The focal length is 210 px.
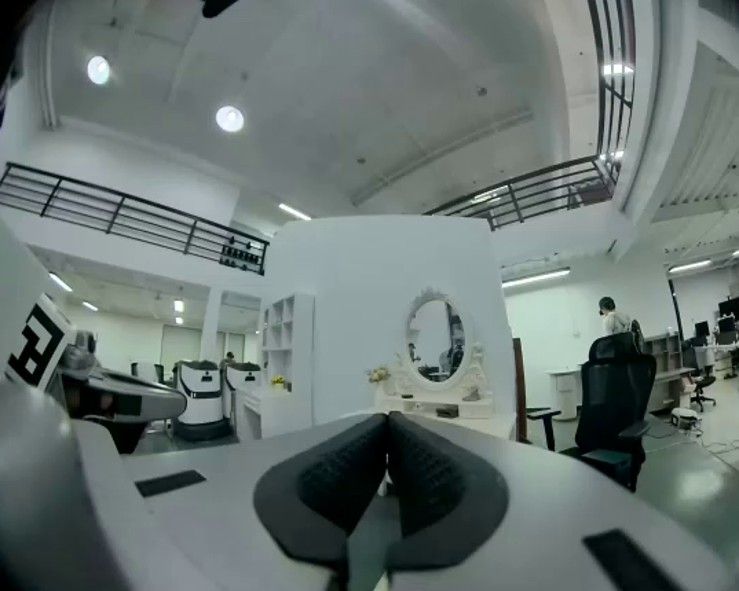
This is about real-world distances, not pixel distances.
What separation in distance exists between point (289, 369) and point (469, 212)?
389.9cm

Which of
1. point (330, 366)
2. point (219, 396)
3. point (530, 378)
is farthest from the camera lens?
point (530, 378)

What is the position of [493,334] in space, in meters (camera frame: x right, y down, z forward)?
(0.756, 0.234, 1.138)

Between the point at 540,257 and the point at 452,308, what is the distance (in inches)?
91.03

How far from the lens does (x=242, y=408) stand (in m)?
2.176

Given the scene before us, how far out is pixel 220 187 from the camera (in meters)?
4.115

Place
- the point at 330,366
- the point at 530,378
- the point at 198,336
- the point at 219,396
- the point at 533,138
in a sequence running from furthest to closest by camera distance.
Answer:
the point at 198,336, the point at 533,138, the point at 530,378, the point at 219,396, the point at 330,366

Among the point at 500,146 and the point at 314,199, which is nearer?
the point at 500,146

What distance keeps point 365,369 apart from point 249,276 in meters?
3.275

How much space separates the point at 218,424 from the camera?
7.525 feet

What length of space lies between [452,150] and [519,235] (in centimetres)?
344.8

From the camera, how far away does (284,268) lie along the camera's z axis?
340.1 cm

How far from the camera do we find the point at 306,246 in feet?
9.961

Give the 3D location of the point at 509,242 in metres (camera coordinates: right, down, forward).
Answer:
(1.959, -0.779, 2.554)

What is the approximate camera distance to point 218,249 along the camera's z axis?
3.800 metres

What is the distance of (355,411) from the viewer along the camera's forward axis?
1704mm

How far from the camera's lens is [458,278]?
137.2cm

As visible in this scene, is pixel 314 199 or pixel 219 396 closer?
pixel 219 396

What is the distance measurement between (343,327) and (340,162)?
15.104ft

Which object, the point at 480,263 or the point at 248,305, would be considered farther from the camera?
the point at 248,305

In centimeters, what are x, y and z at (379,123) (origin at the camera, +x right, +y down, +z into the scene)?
(14.6, -380.6, 392.2)

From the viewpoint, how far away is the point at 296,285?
295.9 cm

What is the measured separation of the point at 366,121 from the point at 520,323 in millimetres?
5152
